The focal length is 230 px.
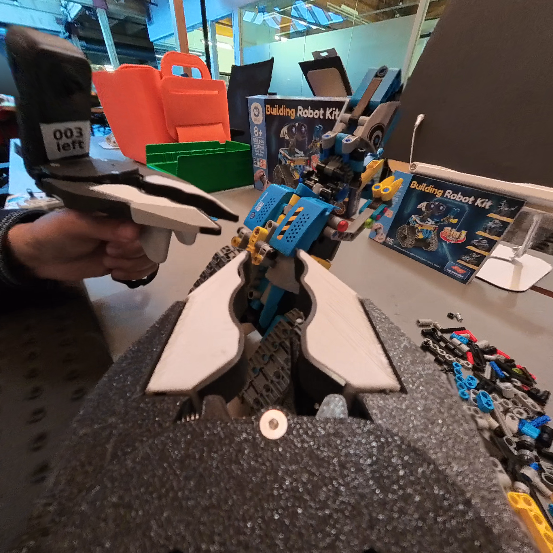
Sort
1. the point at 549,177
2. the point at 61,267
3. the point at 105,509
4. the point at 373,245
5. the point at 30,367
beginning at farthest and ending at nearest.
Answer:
the point at 373,245, the point at 549,177, the point at 61,267, the point at 30,367, the point at 105,509

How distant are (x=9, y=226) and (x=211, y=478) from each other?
307 mm

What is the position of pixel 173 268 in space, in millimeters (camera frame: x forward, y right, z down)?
(358, -159, -13)

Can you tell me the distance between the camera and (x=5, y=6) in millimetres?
4017

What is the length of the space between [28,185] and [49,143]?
0.70 meters

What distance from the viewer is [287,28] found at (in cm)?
426.0

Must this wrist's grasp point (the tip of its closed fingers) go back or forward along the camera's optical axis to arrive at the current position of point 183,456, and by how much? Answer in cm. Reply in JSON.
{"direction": "back", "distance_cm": 10.6}

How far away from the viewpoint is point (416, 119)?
0.40 meters

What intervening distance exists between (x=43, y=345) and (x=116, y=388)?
230 mm

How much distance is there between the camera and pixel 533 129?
0.29m

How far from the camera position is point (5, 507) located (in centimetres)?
12.9

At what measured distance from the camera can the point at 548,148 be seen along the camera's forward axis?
282mm

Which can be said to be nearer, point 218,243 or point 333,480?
point 333,480

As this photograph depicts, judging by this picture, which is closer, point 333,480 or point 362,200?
point 333,480

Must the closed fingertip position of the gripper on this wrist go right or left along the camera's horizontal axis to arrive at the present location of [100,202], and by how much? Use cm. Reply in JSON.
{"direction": "left", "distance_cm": 12.6}

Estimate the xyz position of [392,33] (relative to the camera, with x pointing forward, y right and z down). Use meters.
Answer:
(3.040, 1.519, -3.180)

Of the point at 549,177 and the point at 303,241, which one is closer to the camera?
the point at 303,241

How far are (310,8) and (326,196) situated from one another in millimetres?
5805

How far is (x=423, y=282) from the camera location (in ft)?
1.16

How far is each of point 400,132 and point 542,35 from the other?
6.87 inches

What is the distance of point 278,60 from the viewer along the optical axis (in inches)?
170.23

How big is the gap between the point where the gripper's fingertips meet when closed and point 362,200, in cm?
26.4

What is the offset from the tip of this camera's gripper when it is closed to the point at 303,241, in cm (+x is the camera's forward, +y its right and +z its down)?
(0.8, 1.9, -0.9)

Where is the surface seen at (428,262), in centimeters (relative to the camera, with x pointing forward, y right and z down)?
(39.1, 25.7, -2.4)

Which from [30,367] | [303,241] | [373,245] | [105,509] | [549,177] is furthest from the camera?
[373,245]

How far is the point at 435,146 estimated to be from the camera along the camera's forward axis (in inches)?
14.84

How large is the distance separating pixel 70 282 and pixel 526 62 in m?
0.65
